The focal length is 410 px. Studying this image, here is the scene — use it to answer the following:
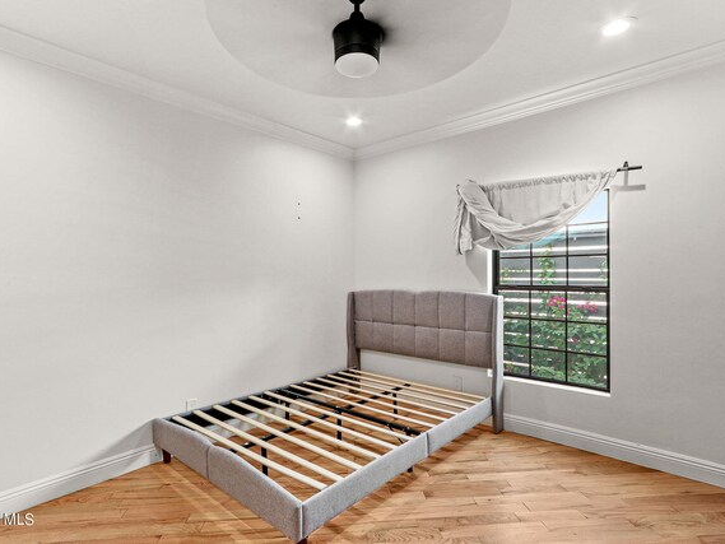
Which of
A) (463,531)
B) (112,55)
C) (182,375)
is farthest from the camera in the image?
(182,375)

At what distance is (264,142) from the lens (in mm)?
3568

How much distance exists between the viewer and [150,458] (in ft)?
9.22

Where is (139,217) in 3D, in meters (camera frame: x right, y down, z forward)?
(-1.51, -0.37, 2.75)

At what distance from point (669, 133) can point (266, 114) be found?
2871 millimetres

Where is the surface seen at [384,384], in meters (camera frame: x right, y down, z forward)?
(0.19, 0.99, 3.67)

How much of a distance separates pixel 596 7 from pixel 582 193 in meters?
1.22

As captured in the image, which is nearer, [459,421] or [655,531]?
[655,531]

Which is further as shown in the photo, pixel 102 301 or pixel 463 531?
pixel 102 301

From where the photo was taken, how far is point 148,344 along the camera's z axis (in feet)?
9.17

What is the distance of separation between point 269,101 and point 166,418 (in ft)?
8.04

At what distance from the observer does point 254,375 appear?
3452 mm

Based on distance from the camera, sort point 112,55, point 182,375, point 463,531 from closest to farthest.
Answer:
point 463,531, point 112,55, point 182,375

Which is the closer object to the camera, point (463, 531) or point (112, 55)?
point (463, 531)

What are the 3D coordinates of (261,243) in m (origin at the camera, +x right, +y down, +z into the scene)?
(-0.87, -0.24, 3.54)

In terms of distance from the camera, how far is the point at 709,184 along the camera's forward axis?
2.53 metres

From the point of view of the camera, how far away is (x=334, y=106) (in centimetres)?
327

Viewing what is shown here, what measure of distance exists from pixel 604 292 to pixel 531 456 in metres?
1.26

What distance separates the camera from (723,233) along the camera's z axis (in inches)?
98.0

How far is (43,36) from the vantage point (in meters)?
2.26

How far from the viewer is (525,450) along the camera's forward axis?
299cm

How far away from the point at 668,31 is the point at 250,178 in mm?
2910

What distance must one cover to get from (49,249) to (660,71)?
153 inches
